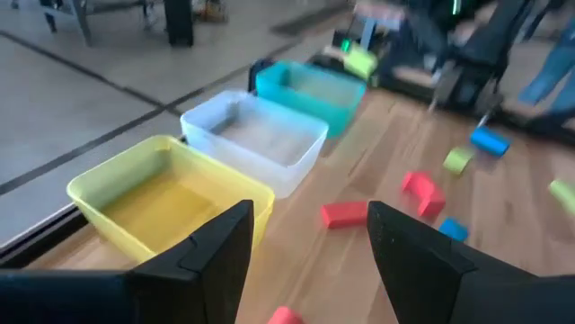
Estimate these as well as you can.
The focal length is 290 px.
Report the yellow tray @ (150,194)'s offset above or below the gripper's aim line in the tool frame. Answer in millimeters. down 107
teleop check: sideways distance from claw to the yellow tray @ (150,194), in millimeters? left 189
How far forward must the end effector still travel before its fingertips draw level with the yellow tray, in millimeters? 238
